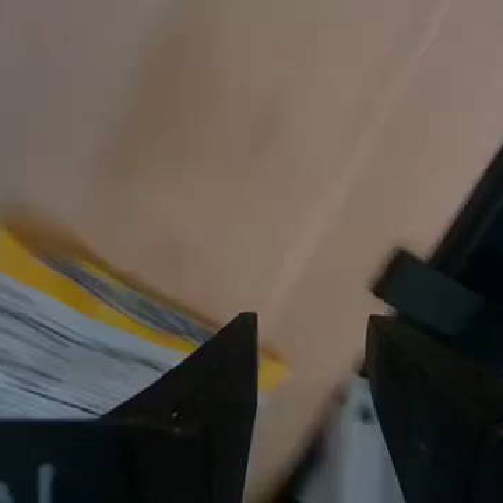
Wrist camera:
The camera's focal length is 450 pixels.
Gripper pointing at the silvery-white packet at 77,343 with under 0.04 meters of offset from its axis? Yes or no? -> no
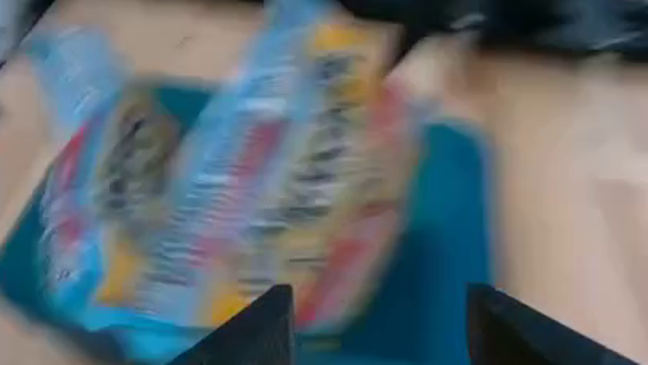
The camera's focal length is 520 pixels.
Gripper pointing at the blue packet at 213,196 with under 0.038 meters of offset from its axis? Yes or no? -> no
